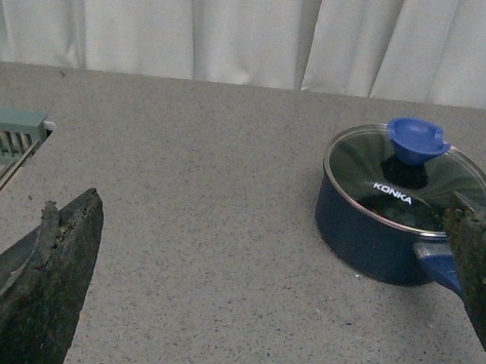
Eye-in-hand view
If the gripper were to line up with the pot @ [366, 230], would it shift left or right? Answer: right
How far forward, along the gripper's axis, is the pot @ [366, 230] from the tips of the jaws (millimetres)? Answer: 203
